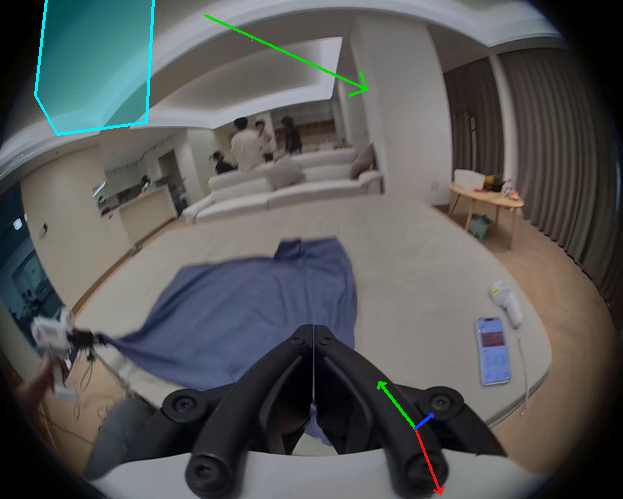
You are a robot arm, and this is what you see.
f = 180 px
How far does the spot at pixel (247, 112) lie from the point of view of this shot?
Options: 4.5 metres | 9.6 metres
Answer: 4.5 metres
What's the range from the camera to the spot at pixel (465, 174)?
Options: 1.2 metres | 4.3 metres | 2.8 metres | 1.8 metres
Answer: 1.2 metres
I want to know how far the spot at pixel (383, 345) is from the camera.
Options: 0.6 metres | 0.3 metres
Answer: 0.3 metres
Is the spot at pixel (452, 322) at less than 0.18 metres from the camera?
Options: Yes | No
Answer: No
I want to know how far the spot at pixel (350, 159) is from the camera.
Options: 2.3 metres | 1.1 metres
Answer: 2.3 metres
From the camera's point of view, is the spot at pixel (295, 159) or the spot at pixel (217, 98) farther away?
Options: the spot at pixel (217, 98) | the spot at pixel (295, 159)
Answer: the spot at pixel (217, 98)
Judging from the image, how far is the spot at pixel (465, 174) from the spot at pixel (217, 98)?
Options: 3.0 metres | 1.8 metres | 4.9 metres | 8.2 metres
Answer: 4.9 metres
